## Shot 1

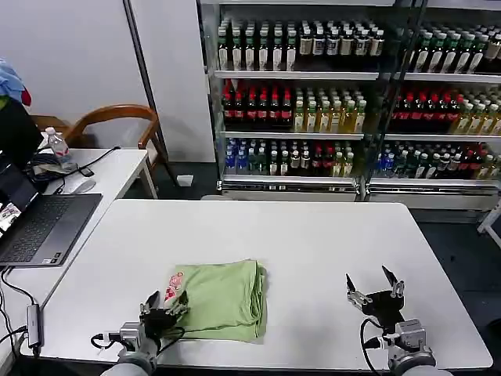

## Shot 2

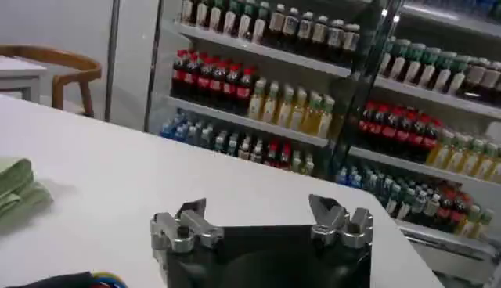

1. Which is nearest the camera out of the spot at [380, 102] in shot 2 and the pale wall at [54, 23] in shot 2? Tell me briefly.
It's the spot at [380, 102] in shot 2.
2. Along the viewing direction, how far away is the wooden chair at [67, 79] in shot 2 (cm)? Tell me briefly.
Somewhere near 126 cm.
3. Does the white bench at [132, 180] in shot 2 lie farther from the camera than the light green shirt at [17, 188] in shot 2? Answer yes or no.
yes
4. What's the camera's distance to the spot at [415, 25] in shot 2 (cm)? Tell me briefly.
Estimated at 125 cm.
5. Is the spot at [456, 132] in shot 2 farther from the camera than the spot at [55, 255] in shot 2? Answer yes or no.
yes
